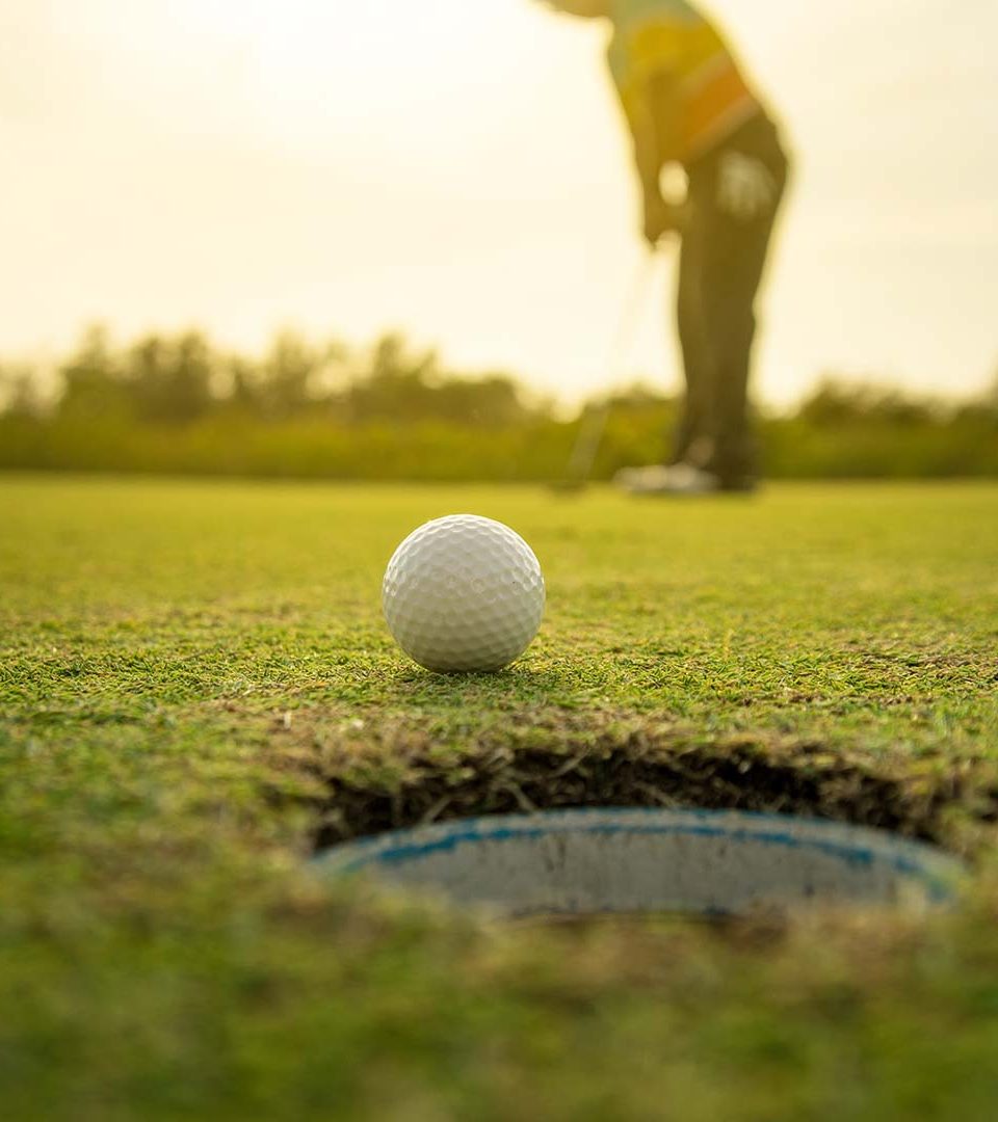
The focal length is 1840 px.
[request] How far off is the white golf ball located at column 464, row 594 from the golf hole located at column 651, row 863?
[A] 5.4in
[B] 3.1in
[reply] B
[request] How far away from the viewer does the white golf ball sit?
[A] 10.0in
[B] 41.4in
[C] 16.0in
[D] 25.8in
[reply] C
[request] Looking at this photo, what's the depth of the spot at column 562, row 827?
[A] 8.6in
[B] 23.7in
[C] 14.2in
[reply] C
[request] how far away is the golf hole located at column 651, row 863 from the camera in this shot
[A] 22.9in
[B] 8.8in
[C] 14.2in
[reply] C
